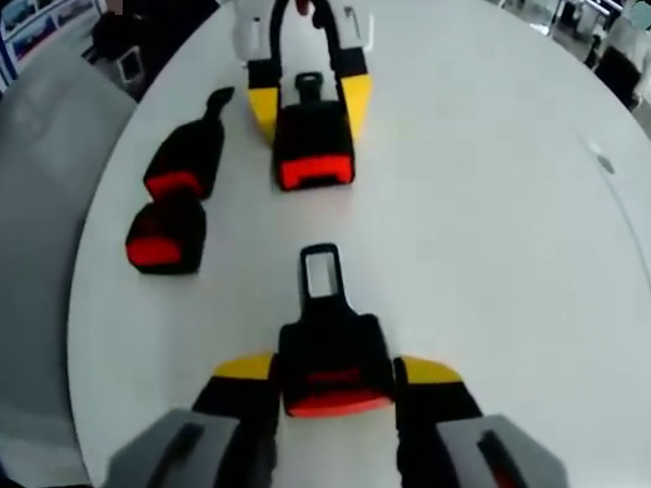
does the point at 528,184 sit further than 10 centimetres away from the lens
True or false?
true
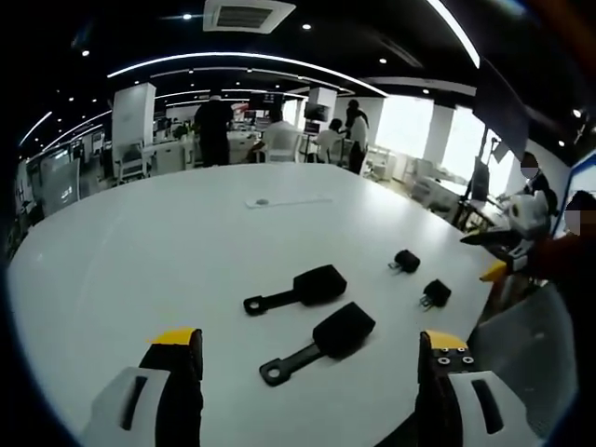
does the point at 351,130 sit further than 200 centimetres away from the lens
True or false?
true
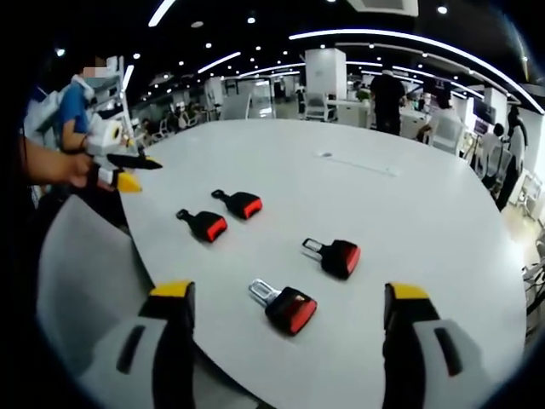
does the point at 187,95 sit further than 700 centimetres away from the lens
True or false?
false
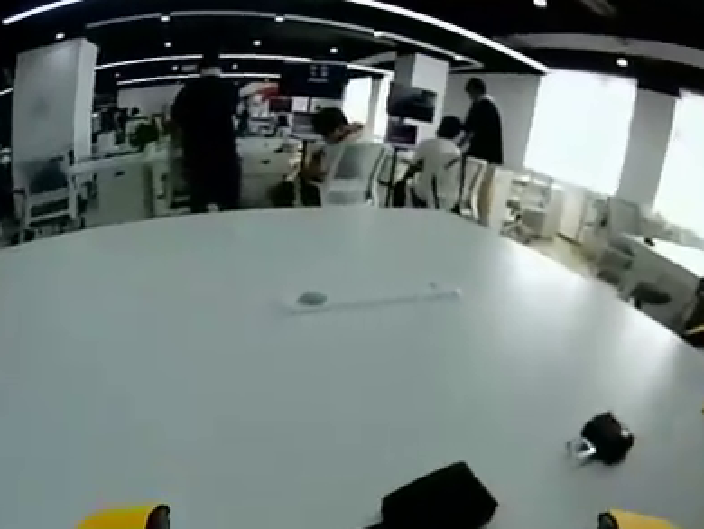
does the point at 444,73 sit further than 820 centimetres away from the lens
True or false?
false
